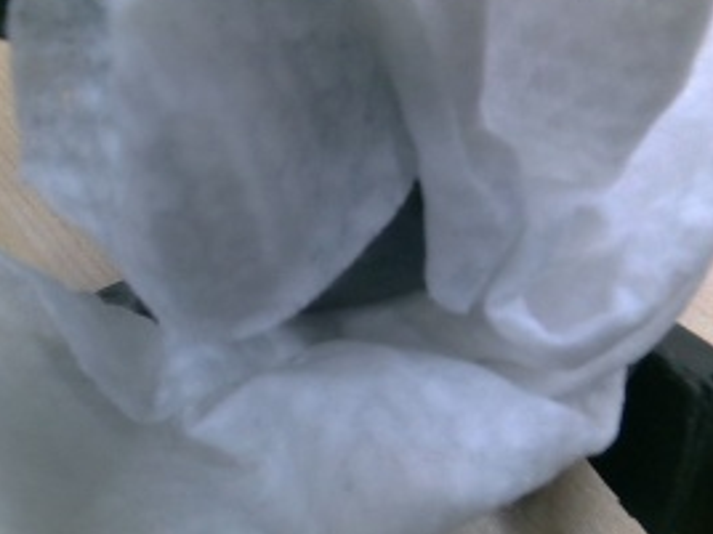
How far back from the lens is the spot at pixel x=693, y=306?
About 12.0 centimeters
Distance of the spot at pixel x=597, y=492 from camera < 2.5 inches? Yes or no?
No
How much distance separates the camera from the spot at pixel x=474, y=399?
About 5.6 centimeters
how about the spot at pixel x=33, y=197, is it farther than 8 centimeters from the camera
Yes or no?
Yes
